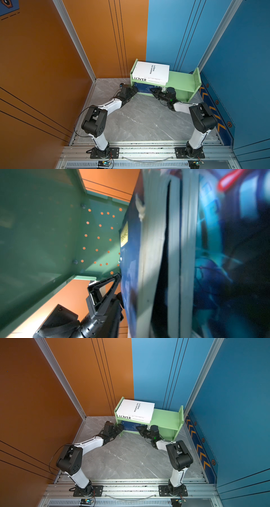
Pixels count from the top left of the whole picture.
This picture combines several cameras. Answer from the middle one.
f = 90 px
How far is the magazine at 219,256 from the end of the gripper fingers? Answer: About 3.2 in straight-line.
